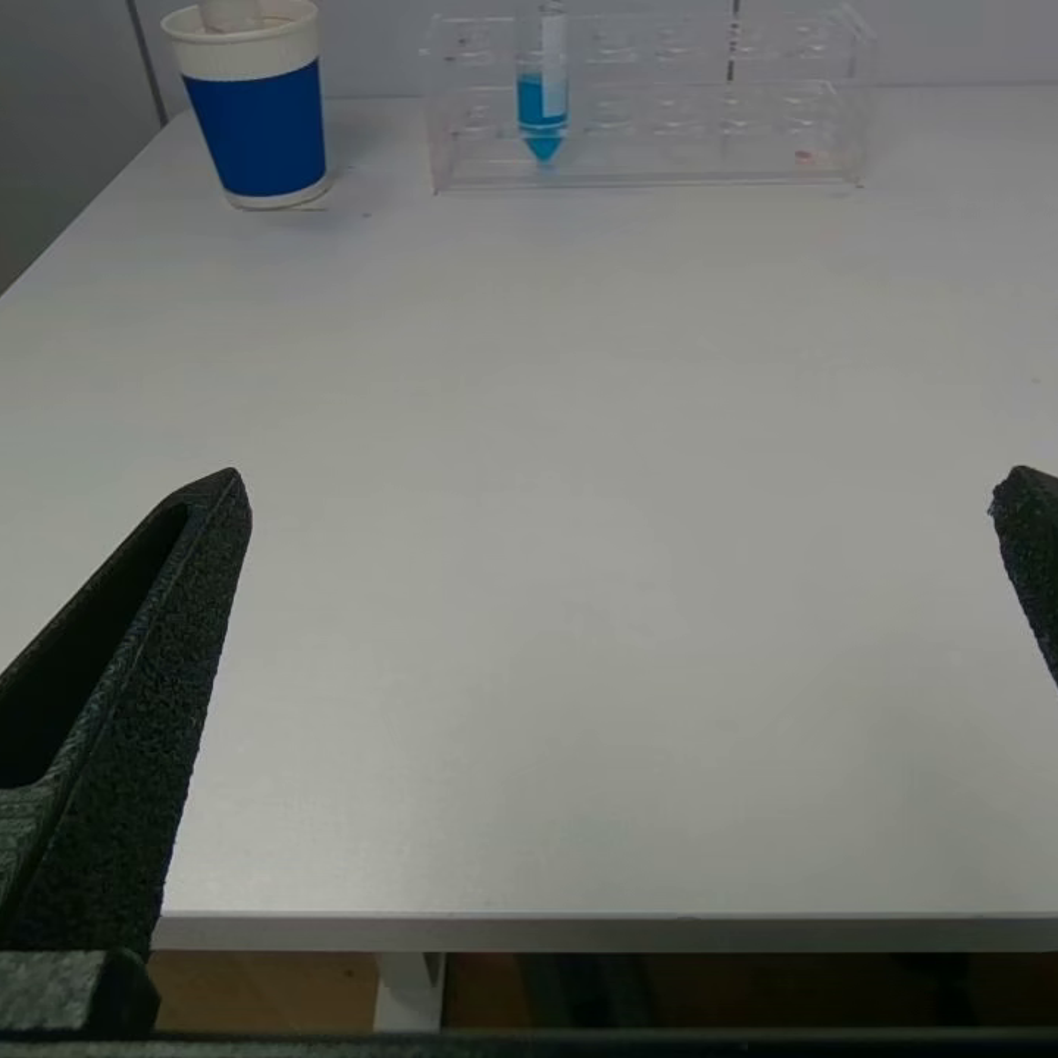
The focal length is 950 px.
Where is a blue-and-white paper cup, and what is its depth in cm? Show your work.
Pixel: (249, 71)
Edge pixels: (194, 110), (321, 100)
Size in the image = sqrt((321 - 194)^2 + (110 - 100)^2) = 127 px
Actual size: about 6.6 cm
Distance = focal length * actual size / size in the image = 950 * 6.6 / 127 = 49.4 cm
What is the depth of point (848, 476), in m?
0.328
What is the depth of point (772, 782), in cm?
23.8
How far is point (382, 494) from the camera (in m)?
0.330
